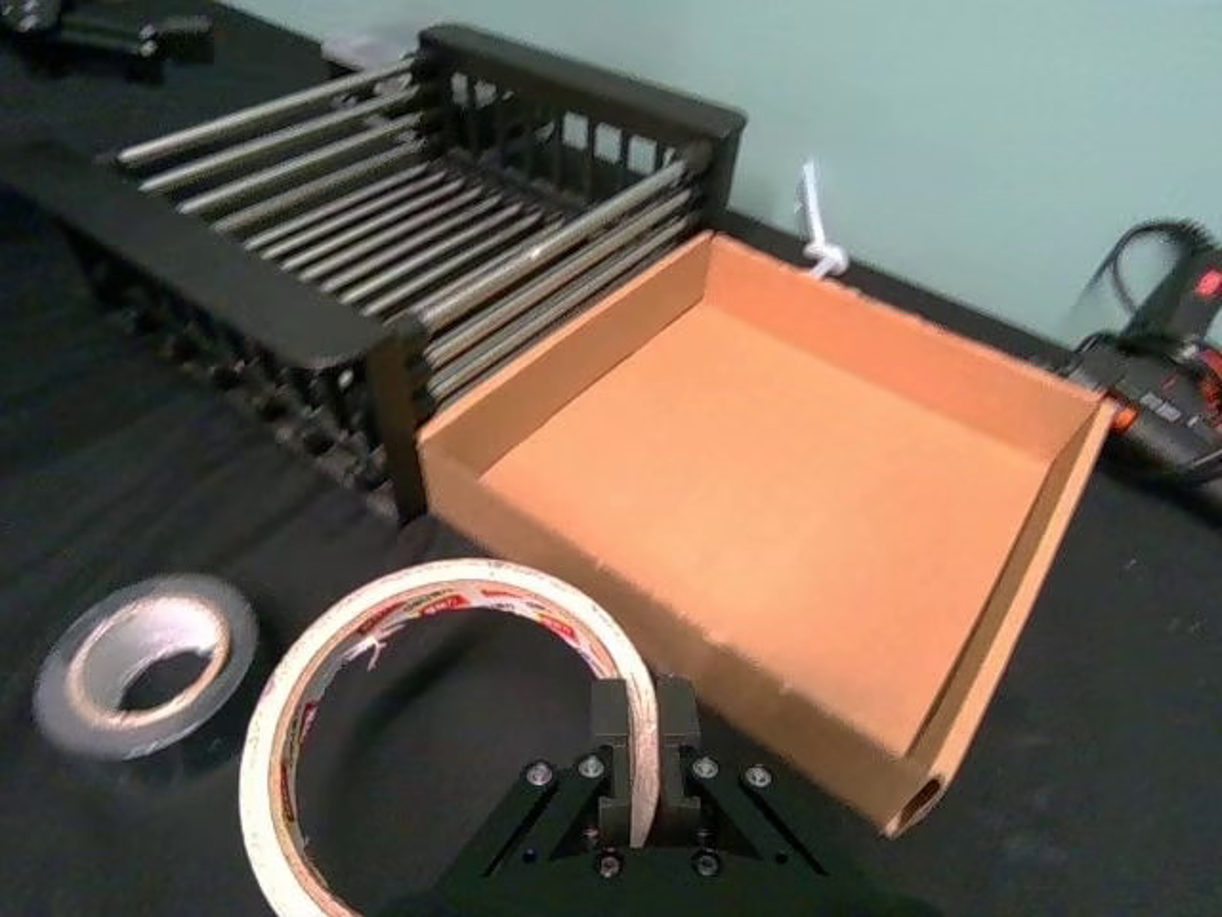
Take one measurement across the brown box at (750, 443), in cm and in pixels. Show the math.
Physical size ≈ 20.2 cm
Opposite edges: (577, 321), (1018, 634)
Size in the image = sqrt((1018 - 577)^2 + (634 - 321)^2) = 541 px
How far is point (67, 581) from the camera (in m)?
0.27
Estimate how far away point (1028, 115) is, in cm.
36.0
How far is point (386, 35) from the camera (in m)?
0.55
